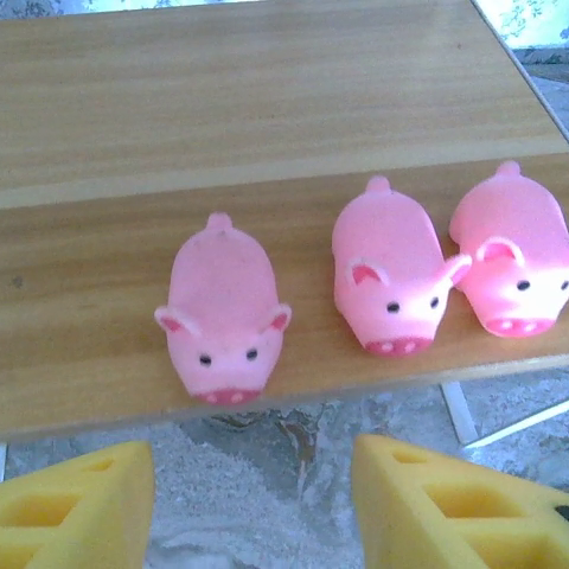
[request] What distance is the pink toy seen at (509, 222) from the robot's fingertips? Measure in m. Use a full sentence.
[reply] The distance from the fingertips to the pink toy seen at (509, 222) is 0.096 meters.
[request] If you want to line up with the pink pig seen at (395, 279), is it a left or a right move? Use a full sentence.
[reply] Measured against the claw, the pink pig seen at (395, 279) lies right.
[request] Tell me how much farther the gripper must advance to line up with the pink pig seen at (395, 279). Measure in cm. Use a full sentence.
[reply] The forward distance from the fingertips along the approach axis to the pink pig seen at (395, 279) is 3.7 centimeters.
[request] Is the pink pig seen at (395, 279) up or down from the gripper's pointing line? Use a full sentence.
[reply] In the gripper's frame, pointing straight at the pink pig seen at (395, 279) requires the gripper to move up.
